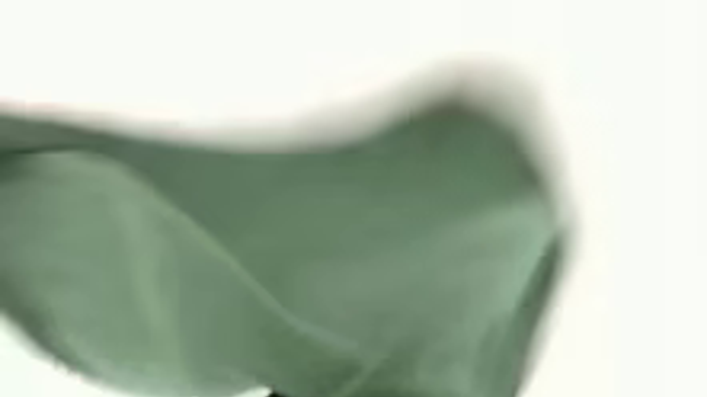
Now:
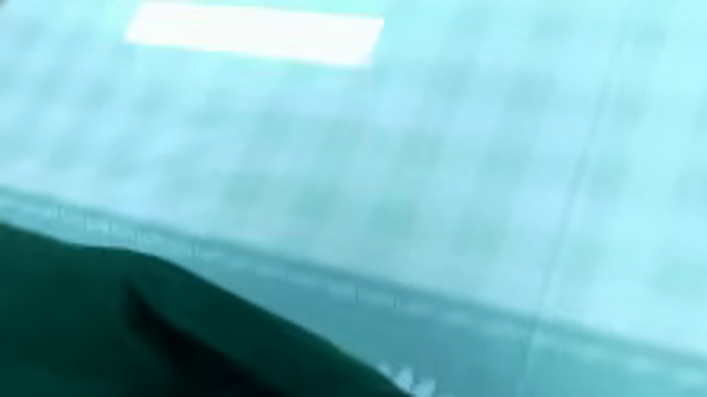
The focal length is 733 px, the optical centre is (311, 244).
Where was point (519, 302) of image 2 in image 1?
out of view
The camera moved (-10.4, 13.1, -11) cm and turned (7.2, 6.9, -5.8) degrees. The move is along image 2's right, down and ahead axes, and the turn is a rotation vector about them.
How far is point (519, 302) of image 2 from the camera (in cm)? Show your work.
In image 1: out of view, so can't triangulate
Depth ~ 57.0 cm
